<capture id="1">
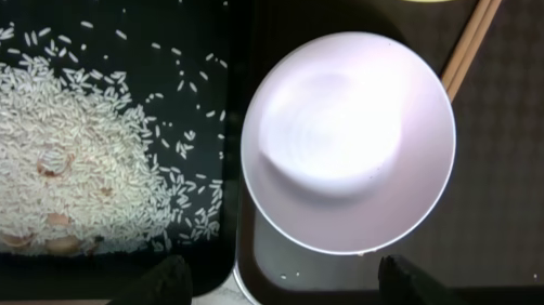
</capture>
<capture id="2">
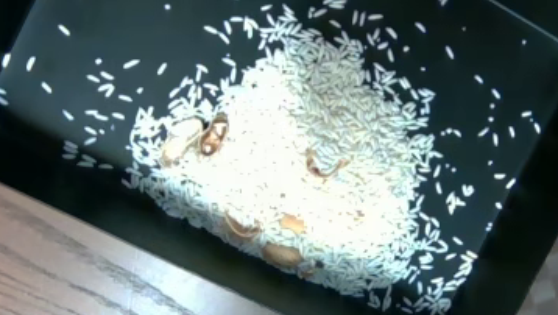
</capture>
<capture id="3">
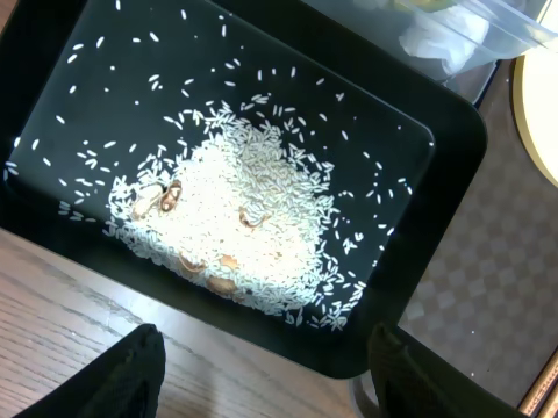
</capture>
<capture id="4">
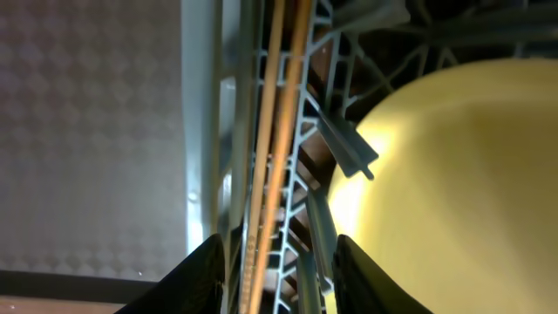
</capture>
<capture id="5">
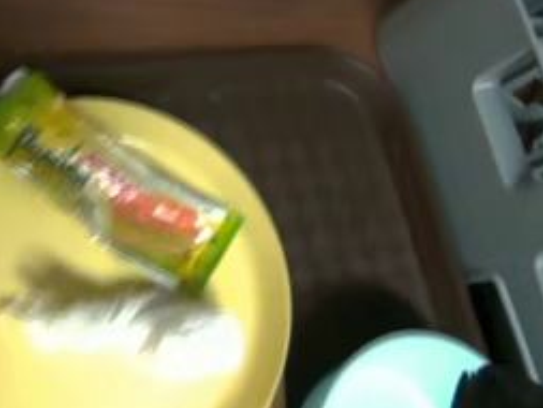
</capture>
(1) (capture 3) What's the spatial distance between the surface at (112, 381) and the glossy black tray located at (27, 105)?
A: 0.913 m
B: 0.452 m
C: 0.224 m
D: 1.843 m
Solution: C
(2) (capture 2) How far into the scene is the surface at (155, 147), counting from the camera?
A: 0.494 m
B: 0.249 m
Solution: B
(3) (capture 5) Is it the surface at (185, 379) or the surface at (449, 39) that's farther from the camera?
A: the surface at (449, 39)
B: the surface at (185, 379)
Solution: A
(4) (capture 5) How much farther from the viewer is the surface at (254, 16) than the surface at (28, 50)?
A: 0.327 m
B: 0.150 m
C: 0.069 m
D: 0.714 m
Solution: C
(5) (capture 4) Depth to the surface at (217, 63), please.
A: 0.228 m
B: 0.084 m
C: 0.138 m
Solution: B
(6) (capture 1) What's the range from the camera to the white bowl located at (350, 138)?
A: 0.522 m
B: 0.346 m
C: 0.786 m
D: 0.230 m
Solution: D
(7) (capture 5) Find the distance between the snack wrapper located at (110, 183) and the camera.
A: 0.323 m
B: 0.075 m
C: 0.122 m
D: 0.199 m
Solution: A
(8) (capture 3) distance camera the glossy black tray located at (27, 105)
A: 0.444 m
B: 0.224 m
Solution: B
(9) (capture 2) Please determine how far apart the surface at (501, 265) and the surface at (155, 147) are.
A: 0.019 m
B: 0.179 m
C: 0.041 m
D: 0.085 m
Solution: B
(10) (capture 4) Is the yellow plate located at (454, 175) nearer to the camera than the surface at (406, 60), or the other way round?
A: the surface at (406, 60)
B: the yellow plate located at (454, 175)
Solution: A
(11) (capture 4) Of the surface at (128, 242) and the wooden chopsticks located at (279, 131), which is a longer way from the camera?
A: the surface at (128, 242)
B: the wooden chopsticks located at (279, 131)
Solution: A
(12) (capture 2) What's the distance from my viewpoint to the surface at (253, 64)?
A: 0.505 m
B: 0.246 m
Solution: B
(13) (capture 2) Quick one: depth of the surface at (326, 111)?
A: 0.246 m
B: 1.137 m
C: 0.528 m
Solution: A
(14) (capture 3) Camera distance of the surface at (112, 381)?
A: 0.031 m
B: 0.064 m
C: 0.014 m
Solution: B
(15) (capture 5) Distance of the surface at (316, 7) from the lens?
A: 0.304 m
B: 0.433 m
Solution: B
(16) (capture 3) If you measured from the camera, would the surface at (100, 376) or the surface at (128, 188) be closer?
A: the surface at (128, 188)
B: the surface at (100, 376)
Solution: B
